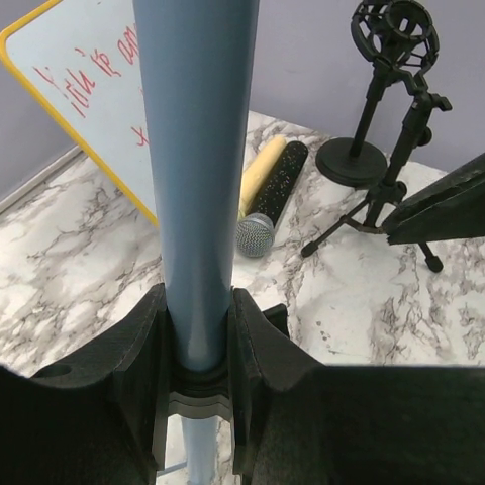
Along the approach vector, what's the offset from the TCP to the whiteboard at x=71, y=51?
Options: 0.336 m | 0.203 m
=> 0.336 m
How far is the pole at x=197, y=42 from my fingertips?
Options: 0.214 m | 0.049 m | 0.103 m
=> 0.103 m
Give the lateral move that would center the gripper on the whiteboard at x=71, y=51.
Options: 0.147 m to the left | 0.147 m to the right
=> 0.147 m to the left
